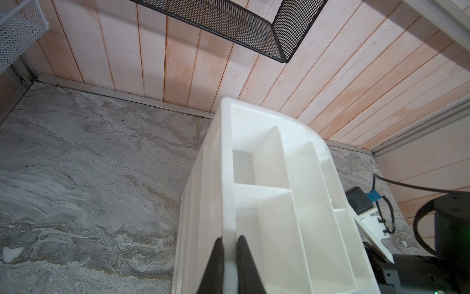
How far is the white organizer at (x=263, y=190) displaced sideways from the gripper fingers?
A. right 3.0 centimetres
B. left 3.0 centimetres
A
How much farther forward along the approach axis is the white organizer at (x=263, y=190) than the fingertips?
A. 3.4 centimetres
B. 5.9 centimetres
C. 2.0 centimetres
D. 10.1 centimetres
B
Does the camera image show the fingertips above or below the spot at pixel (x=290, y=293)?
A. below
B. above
B
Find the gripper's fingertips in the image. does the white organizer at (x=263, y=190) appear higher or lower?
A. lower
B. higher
B
